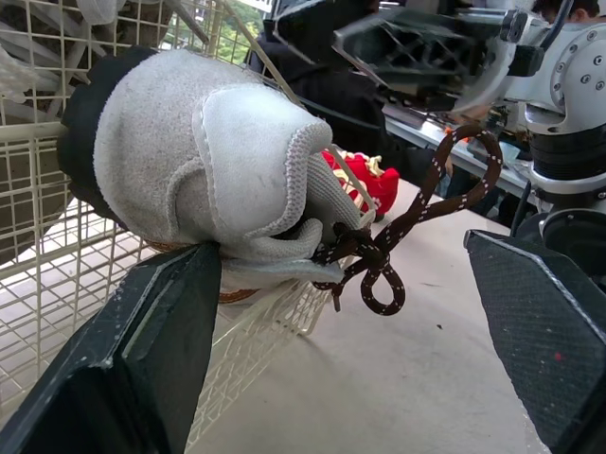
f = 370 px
**Question:** Report the depth value at the spot at (547, 87). Give it in cm.
**Answer:** 24

**Question:** Tell me: the spot at (452, 349) or the spot at (258, 147), which is nearer the camera?
**Answer:** spot at (258, 147)

**Question:** I'd like to know the distance between the spot at (258, 147) and the spot at (299, 214). Give it in cm.
**Answer:** 2

